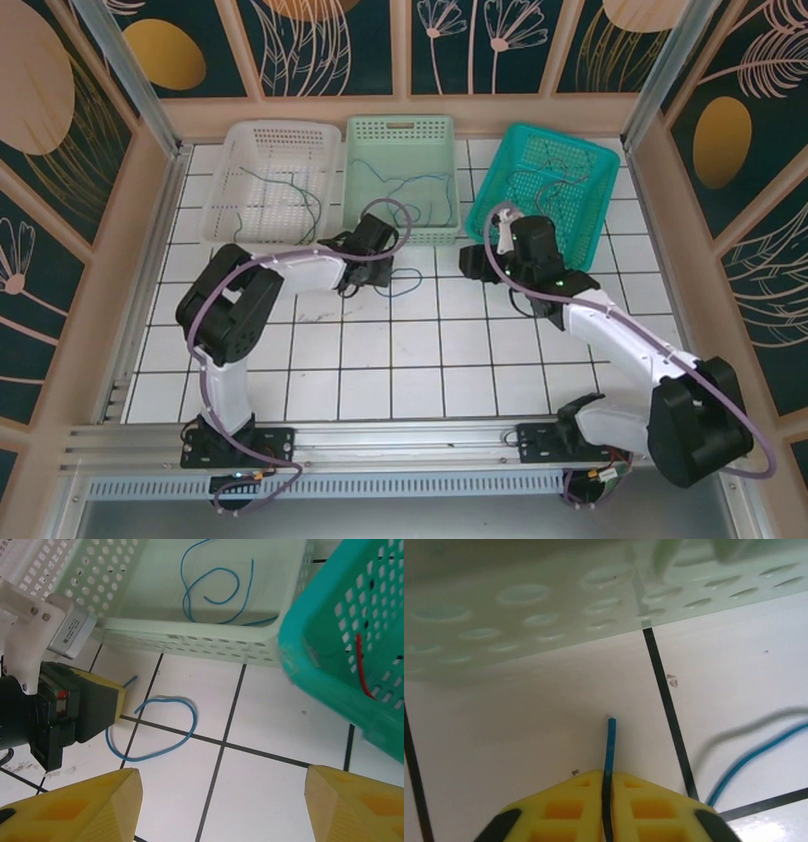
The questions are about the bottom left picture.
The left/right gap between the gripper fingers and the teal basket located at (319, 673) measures 4.5 centimeters right.
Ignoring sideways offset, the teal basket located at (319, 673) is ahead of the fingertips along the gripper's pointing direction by 4.6 centimeters.
